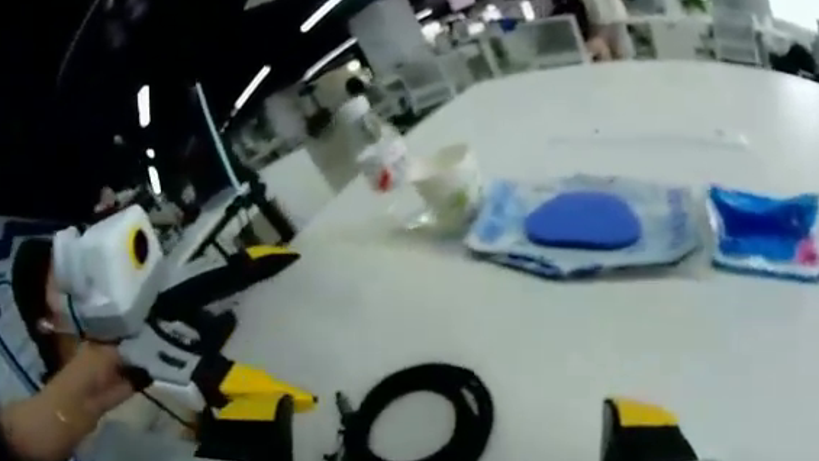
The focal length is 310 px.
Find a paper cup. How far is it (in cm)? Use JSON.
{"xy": [445, 179], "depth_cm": 28.7}
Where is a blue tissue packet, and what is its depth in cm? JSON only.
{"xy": [664, 209], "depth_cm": 22.0}
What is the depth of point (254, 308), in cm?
44.1
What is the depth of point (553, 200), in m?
0.29
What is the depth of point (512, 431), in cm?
16.8
